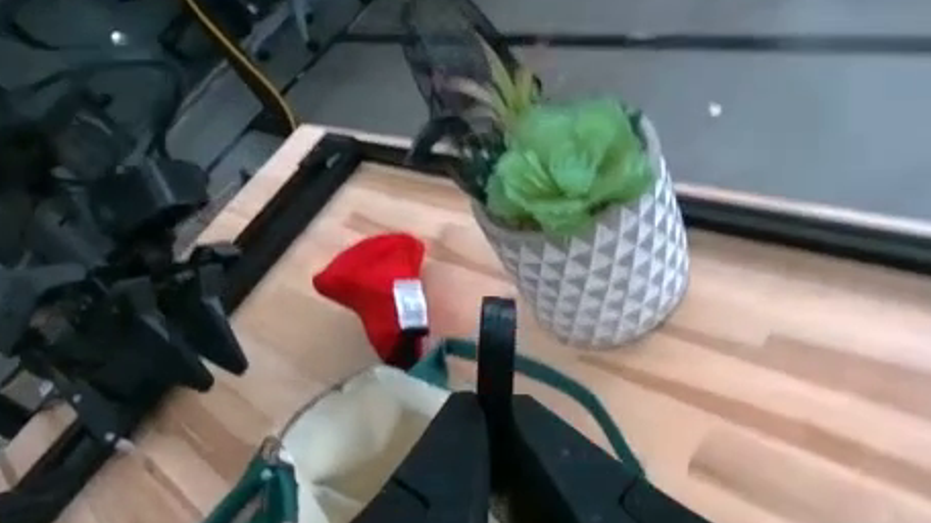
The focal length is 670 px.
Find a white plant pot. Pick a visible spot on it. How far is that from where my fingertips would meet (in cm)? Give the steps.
Where the fingertips would meet: at (504, 418), depth: about 10.9 cm
White plant pot: at (601, 276), depth: about 43.7 cm
Ahead = object depth - fingertip depth = 43.7 - 10.9 = 32.8 cm
Right of the fingertips: about 9.6 cm
Down from the fingertips: about -3.7 cm
Distance = sqrt(ahead^2 + right^2 + down^2) = sqrt(32.8^2 + 9.6^2 + (-3.7)^2) = 34.4 cm
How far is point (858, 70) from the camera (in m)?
1.791
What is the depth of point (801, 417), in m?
0.407
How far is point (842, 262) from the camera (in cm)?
45.6
